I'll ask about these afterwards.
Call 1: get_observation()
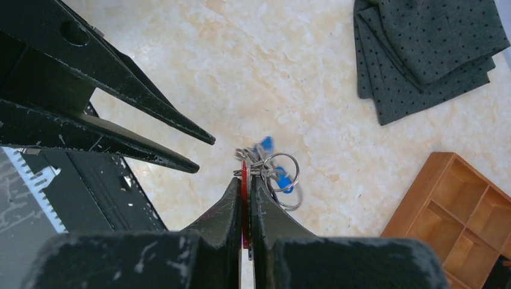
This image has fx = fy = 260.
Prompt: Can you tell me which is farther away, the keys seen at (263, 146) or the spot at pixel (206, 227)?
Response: the keys seen at (263, 146)

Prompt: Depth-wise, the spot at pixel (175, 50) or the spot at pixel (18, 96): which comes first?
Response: the spot at pixel (18, 96)

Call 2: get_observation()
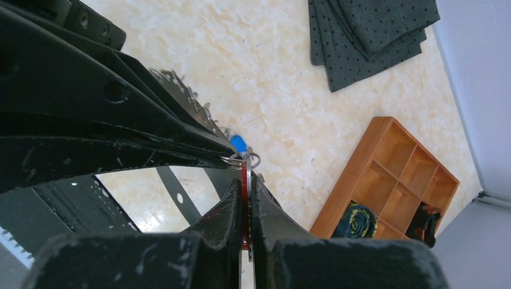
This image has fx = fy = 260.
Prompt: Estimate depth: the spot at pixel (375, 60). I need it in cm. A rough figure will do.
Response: 50 cm

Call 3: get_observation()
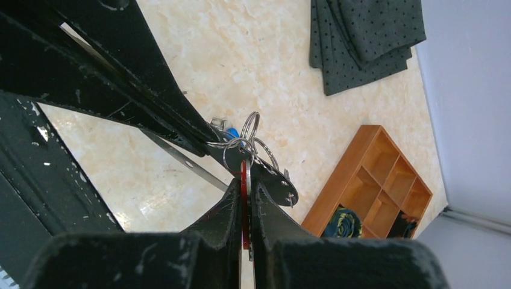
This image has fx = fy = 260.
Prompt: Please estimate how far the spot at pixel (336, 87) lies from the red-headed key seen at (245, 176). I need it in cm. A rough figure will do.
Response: 41 cm

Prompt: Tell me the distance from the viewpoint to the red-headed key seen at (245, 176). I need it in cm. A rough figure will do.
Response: 12 cm

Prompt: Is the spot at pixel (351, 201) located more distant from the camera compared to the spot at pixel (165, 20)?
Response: yes

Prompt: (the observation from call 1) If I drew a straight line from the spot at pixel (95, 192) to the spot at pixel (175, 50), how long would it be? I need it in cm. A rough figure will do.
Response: 25 cm

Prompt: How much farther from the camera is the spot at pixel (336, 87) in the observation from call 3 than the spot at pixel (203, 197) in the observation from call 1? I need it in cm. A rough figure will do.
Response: 7 cm

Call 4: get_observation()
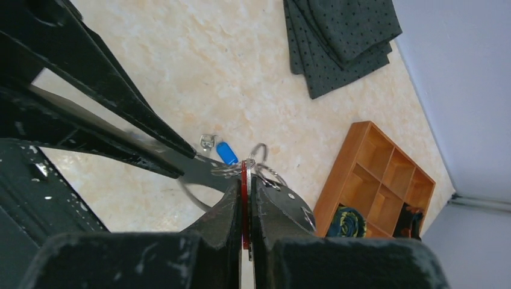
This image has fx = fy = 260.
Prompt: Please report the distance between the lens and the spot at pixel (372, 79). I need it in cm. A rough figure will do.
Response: 58 cm

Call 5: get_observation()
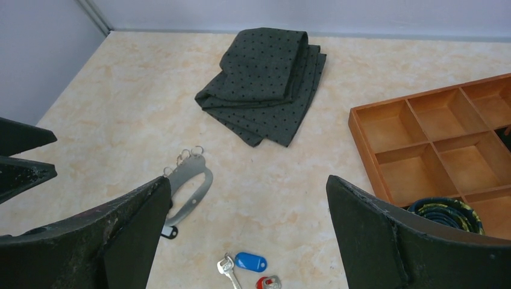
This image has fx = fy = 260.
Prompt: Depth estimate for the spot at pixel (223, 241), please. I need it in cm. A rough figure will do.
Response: 41 cm

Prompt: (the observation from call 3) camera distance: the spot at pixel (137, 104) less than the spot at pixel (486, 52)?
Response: yes

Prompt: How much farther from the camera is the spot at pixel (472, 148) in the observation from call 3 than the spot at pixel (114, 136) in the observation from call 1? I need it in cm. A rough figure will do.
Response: 53 cm

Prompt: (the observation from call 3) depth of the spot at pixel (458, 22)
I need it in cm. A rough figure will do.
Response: 54 cm

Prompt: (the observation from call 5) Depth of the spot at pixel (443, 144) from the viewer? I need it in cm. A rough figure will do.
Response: 39 cm

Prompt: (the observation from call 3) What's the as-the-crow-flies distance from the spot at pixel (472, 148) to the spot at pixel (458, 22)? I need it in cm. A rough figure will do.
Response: 31 cm

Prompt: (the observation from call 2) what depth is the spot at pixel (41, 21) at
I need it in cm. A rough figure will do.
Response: 7 cm

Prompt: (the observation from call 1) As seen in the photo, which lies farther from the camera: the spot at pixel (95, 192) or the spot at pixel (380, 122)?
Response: the spot at pixel (380, 122)

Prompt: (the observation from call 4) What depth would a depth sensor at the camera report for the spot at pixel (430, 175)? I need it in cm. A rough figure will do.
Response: 68 cm

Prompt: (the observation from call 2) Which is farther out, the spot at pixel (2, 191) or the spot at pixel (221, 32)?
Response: the spot at pixel (221, 32)

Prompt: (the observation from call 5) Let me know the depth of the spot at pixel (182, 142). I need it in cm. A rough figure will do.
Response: 53 cm

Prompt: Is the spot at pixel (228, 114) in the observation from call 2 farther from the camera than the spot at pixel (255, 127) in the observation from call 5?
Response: no

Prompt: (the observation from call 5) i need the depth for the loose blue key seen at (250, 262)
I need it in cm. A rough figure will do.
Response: 38 cm

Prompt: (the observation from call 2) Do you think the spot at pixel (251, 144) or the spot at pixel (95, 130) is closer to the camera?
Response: the spot at pixel (95, 130)

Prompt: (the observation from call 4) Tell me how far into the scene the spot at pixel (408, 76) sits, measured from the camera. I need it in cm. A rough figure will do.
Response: 64 cm

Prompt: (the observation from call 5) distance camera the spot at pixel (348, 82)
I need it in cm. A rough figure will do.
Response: 52 cm

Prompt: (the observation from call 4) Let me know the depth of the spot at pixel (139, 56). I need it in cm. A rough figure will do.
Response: 37 cm

